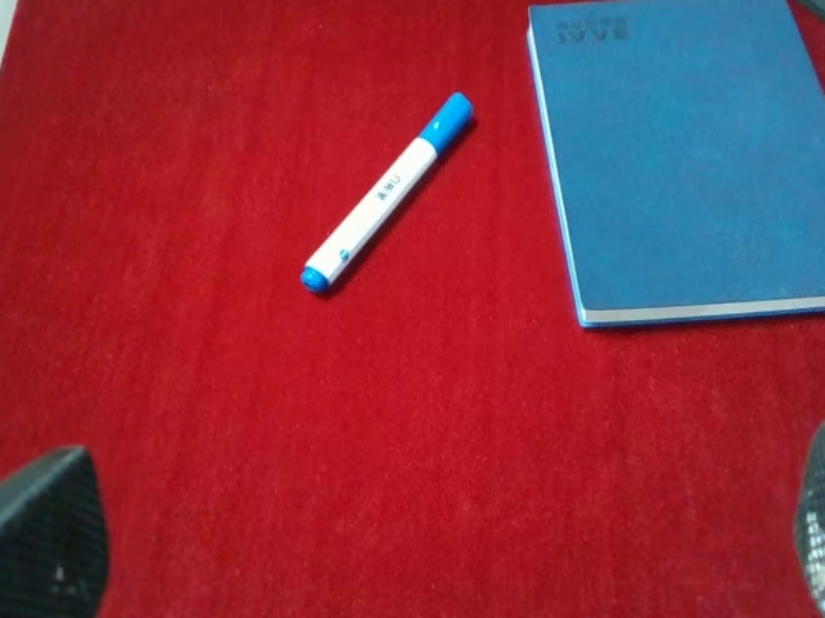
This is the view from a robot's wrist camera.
the blue notebook L/R of the fingertips:
Right
jaw tip to the pen distance:
30.9 cm
forward distance from fingertips along the gripper's axis to the blue notebook:
33.1 cm
